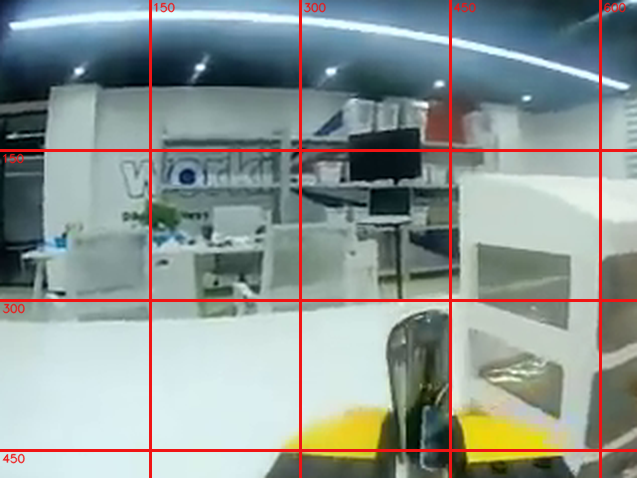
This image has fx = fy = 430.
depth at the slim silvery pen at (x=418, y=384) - 0.3 ft
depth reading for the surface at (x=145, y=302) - 6.6 ft
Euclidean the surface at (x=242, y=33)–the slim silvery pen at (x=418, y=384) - 14.4 ft
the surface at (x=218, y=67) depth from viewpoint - 15.3 ft
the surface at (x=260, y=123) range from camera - 17.1 ft
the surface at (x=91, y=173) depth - 15.0 ft
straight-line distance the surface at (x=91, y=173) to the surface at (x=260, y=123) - 7.3 ft
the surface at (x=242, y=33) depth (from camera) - 12.7 ft
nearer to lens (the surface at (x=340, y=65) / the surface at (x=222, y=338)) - The surface at (x=222, y=338)
